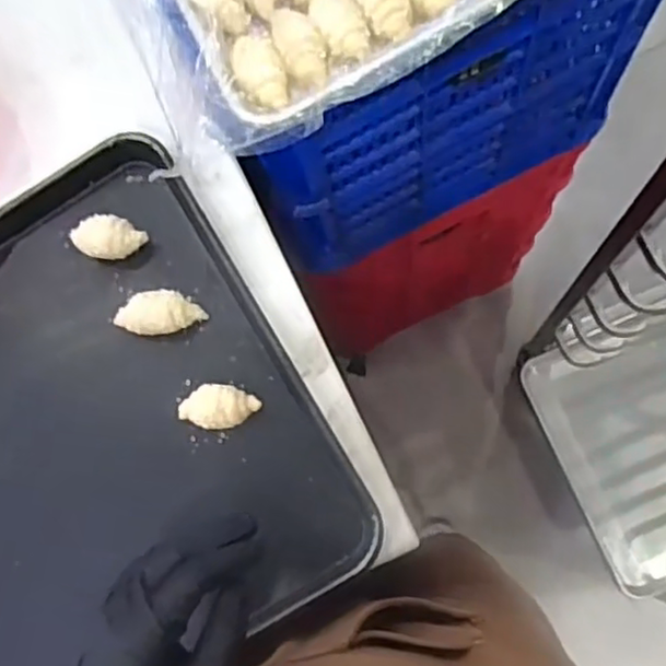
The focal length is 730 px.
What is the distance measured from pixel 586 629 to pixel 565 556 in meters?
0.152

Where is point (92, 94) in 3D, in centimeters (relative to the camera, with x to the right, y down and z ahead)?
(-21.4, -20.5, 67.4)

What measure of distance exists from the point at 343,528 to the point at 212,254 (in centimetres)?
24.5

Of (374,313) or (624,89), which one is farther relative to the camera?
(624,89)

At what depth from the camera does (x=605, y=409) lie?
1212mm

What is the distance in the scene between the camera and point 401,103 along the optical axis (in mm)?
654

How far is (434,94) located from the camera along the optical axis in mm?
686

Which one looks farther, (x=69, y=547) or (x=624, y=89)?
(x=624, y=89)

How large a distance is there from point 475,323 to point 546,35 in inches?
34.59

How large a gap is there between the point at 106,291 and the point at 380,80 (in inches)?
10.77

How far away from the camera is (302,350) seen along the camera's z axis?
1.919 feet

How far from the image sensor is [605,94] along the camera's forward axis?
0.858 m

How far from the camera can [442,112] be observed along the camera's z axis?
71.8 centimetres

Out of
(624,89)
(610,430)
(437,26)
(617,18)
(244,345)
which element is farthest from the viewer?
(624,89)

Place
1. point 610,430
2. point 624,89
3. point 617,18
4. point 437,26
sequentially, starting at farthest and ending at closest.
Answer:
point 624,89
point 610,430
point 617,18
point 437,26

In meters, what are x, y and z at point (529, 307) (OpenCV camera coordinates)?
(0.393, -0.040, 1.511)

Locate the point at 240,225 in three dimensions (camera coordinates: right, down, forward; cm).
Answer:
(-7.8, -8.4, 61.7)

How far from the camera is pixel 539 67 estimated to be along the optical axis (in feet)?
2.343

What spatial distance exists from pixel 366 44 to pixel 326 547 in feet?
1.217

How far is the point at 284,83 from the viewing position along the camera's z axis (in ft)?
1.793

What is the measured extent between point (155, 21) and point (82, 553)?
17.49 inches

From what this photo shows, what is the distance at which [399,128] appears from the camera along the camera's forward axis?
70.2 cm
